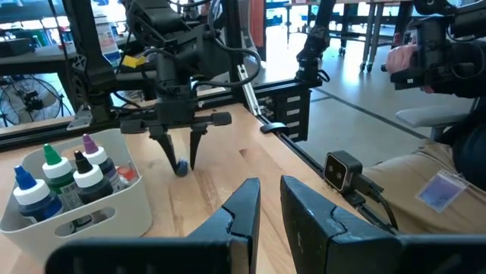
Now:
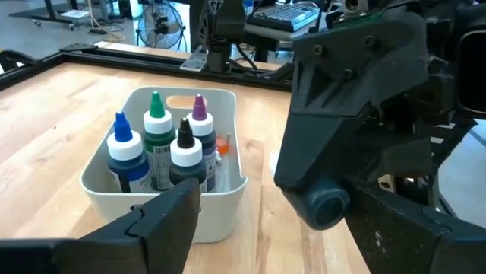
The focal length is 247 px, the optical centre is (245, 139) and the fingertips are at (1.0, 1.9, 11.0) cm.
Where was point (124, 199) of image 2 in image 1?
[46, 225]
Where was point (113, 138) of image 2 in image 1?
[18, 190]
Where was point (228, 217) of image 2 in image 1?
[144, 213]
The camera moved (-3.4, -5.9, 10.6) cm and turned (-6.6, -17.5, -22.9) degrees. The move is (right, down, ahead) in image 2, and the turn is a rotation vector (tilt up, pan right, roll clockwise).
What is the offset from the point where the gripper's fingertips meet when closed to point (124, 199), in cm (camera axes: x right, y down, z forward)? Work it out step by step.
Same point in image 1: (46, 225)
Lens distortion: small
Corrected for the turn = (46, 225) rotated by (6.6, 17.5, 22.9) degrees = (140, 128)
Parallax in y = 128 - 199 = -71 px
Pixels from centre = 128 - 139 = -11 px
Depth = (focal length * move down - pixels from centre * move ahead) / parallax = (247 * (-5.9) - (-11) * 10.6) / (-71) = (-1457.3 - (-116.6)) / (-71) = -1340.7 / (-71) = 18.9 cm
Right of the camera = (x - centre x) * depth / focal length = (124 - 245) * 18.9 / 247 = -9.3 cm
Down from the camera = (y - centre y) * depth / focal length = (199 - 139) * 18.9 / 247 = 4.6 cm
From the fingertips = (right, down, depth) - fingertips = (-9.3, 4.6, 18.9) - (1.0, 1.9, 11.0) = (-10.3, 2.7, 7.9) cm
Would closing now pinch that exact spot? no
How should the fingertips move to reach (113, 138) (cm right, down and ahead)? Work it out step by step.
Same point in image 1: (18, 190)
Lens distortion: small
Corrected for the turn = (18, 190) rotated by (6.6, 17.5, 22.9) degrees = (131, 93)
Parallax in y = 93 - 138 = -45 px
Pixels from centre = 93 - 139 = -46 px
Depth = (focal length * move down - pixels from centre * move ahead) / parallax = (247 * (-5.9) - (-46) * 10.6) / (-45) = (-1457.3 - (-487.6)) / (-45) = -969.7 / (-45) = 21.5 cm
Right of the camera = (x - centre x) * depth / focal length = (113 - 245) * 21.5 / 247 = -11.5 cm
Down from the camera = (y - centre y) * depth / focal length = (138 - 139) * 21.5 / 247 = -0.1 cm
From the fingertips = (right, down, depth) - fingertips = (-11.5, -0.1, 21.5) - (1.0, 1.9, 11.0) = (-12.5, -2.0, 10.5) cm
Would closing now pinch that exact spot? no
